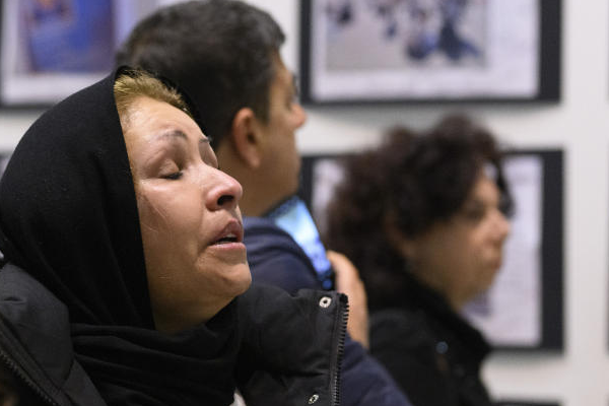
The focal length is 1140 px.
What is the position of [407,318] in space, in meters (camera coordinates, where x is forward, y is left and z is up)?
(2.81, -0.25, -0.28)

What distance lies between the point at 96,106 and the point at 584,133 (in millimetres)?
2024

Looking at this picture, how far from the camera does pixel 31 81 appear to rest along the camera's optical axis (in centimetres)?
352

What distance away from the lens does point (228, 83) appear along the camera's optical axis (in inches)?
85.5

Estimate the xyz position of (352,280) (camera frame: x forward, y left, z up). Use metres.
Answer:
(2.30, -0.10, -0.16)

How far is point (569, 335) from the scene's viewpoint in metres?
3.35

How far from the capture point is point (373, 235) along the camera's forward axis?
3.09m

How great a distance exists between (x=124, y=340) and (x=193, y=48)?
766 mm

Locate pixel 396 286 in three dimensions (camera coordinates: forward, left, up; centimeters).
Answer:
(297, -24, -22)

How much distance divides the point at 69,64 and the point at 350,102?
2.90ft

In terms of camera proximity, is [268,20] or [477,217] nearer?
[268,20]

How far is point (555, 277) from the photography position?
3344mm

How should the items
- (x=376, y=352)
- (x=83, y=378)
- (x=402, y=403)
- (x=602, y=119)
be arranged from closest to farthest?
(x=83, y=378) < (x=402, y=403) < (x=376, y=352) < (x=602, y=119)

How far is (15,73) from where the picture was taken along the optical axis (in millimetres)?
3534

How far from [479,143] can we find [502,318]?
567mm

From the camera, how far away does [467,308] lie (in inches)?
134

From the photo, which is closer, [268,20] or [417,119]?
[268,20]

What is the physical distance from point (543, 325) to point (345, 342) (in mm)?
1483

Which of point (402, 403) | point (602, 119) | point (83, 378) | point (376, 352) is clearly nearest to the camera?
point (83, 378)

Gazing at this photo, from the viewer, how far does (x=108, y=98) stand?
165 cm

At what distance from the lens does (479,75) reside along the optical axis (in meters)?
3.36

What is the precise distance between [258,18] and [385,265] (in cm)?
99

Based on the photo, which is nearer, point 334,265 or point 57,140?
point 57,140
